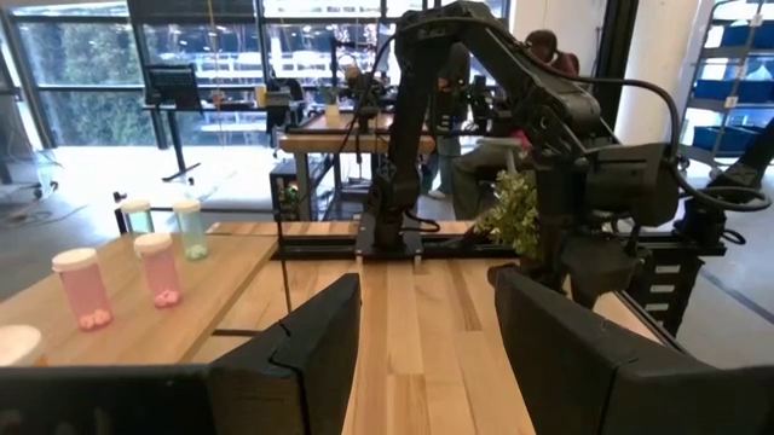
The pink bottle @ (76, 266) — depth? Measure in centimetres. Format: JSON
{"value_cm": 28.5}

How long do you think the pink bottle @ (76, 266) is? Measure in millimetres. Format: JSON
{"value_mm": 65}

